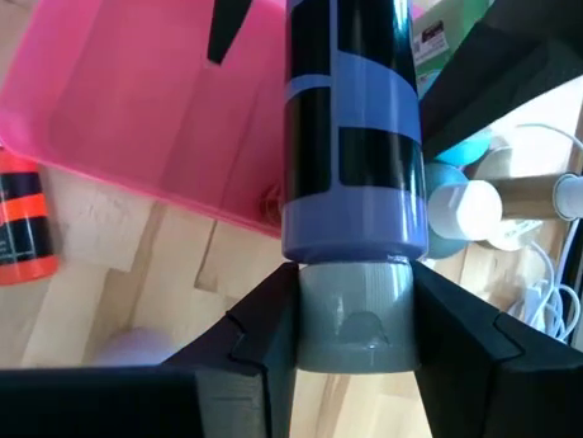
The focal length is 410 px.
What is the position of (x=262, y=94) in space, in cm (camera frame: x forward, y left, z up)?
(31.6, 2.1, 9.5)

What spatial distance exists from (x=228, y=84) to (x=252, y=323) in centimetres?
26.6

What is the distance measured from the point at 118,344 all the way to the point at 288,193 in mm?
237

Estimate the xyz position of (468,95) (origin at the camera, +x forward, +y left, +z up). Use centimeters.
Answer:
(11.1, -4.9, 3.4)

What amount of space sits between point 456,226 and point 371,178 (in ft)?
0.371

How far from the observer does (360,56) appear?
8.9 centimetres

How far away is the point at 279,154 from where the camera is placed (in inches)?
12.60

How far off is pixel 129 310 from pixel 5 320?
0.231 ft

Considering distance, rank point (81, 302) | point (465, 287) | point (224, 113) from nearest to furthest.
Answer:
point (81, 302) → point (224, 113) → point (465, 287)

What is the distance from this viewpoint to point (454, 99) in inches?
4.55

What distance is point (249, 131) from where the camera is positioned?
0.313 metres

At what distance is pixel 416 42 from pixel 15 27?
249 mm

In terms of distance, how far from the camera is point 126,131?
0.937 ft

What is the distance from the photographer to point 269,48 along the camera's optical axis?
31.6 centimetres

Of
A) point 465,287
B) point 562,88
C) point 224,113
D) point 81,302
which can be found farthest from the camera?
point 562,88

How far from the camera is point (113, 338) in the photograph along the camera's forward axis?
285 millimetres

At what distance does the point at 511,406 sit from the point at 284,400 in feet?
0.133

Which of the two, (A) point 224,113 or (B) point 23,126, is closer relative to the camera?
(B) point 23,126

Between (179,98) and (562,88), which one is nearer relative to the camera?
(179,98)

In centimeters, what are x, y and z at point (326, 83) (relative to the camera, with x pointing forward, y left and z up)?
(8.9, -0.8, 3.0)

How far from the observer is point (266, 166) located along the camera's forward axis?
1.041 ft

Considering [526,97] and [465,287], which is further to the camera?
[465,287]

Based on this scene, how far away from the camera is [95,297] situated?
282mm
